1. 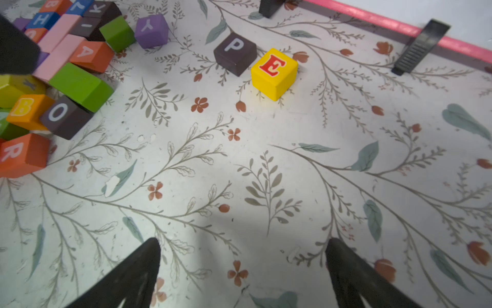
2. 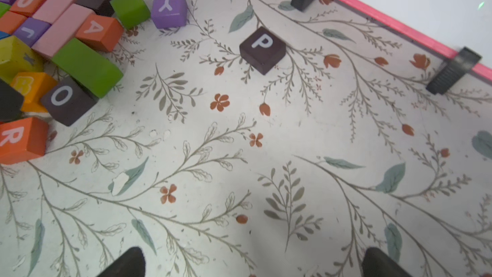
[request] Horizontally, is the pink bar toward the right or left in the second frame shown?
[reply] Left.
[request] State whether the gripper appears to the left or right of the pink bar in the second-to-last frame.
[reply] Left.
